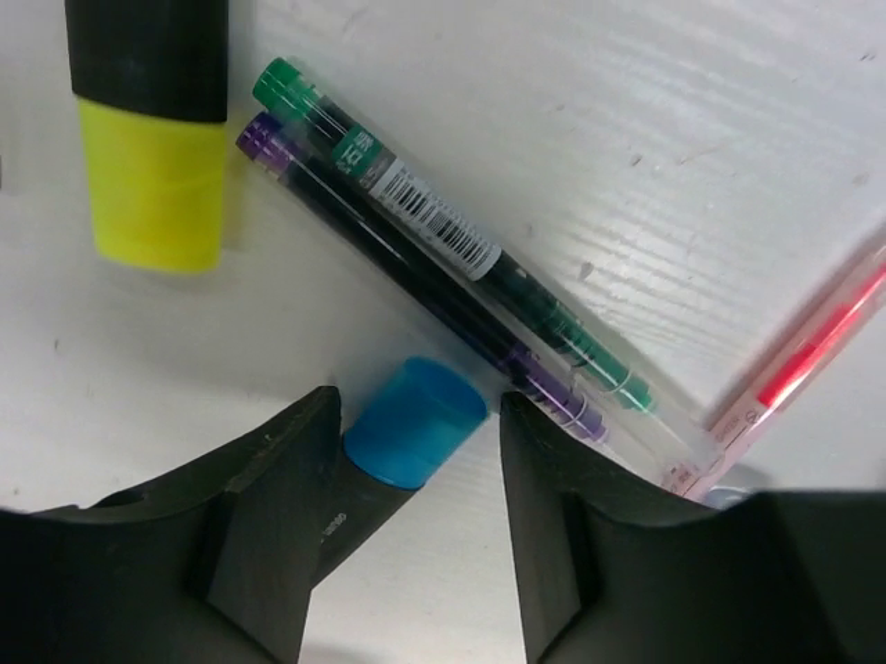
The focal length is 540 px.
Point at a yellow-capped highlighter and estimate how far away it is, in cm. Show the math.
Location: (148, 58)
Endpoints: (83, 136), (224, 136)
Span in pixels = 224 - 83 = 141 px
Real span ≈ 2.5 cm
Depth = focal length · real span / span in pixels = 540 · 2.5 / 141 = 9.6 cm
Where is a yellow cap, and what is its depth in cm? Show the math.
Location: (155, 169)
Endpoints: (89, 183), (222, 189)
Span in pixels = √((222 - 89)² + (189 - 183)²) = 133 px
Real span ≈ 2.5 cm
Depth = focal length · real span / span in pixels = 540 · 2.5 / 133 = 10.2 cm
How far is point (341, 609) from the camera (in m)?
0.206
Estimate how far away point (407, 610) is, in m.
0.205
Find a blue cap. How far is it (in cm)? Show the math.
Location: (429, 408)
Endpoints: (371, 475), (457, 375)
Span in pixels = √((457 - 371)² + (475 - 375)²) = 132 px
Real span ≈ 3.6 cm
Depth = focal length · real span / span in pixels = 540 · 3.6 / 132 = 14.7 cm
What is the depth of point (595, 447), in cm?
15.7
